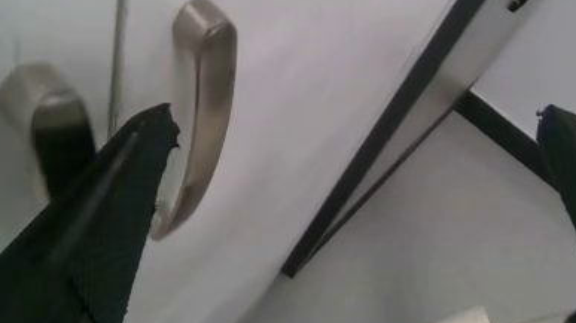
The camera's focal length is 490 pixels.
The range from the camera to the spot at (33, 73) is four inches.
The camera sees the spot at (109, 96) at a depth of six inches.
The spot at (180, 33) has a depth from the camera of six inches.
